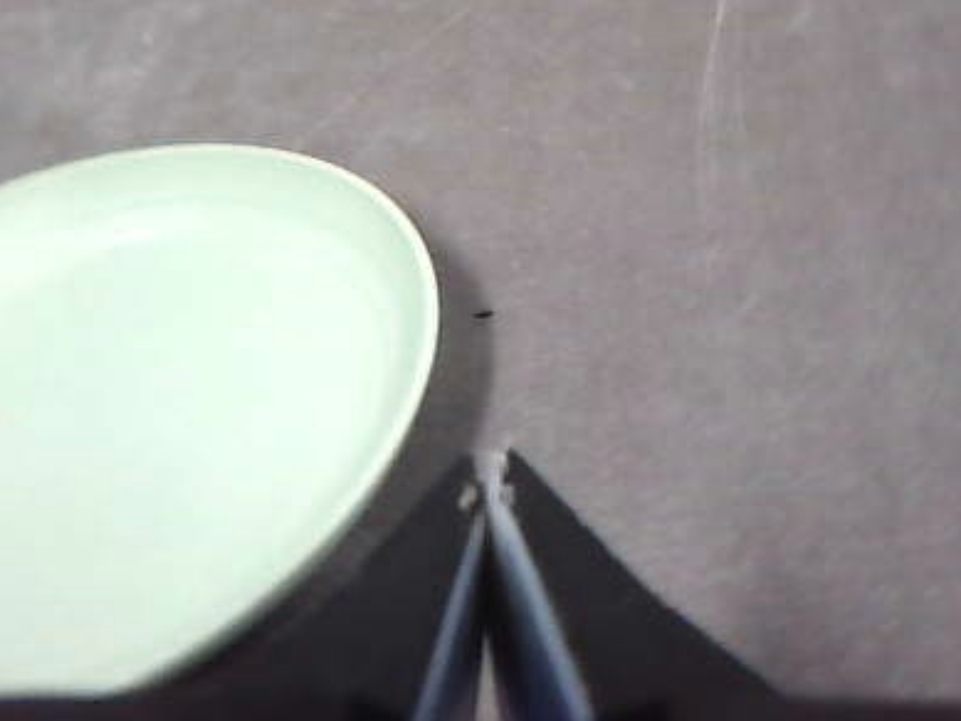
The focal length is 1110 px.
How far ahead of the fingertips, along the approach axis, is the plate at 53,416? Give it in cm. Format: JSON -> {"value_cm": 15.4}
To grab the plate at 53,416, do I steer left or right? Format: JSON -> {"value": "left"}
